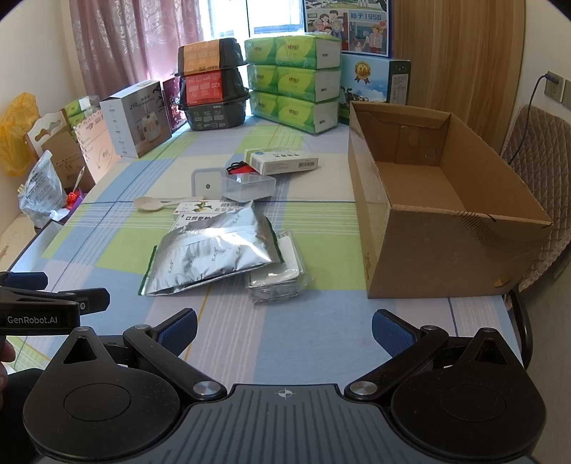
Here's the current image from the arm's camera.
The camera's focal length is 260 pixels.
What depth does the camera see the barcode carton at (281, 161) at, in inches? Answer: It's about 17.4in away.
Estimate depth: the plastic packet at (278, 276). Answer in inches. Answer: The camera is 11.2in from the plastic packet at (278, 276).
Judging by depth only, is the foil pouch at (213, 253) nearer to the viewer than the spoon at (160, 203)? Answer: yep
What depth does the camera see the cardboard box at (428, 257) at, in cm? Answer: About 23.5cm from the camera.
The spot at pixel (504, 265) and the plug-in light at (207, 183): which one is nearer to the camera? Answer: The spot at pixel (504, 265) is nearer.
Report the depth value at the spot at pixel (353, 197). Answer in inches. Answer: It's 17.0in away.
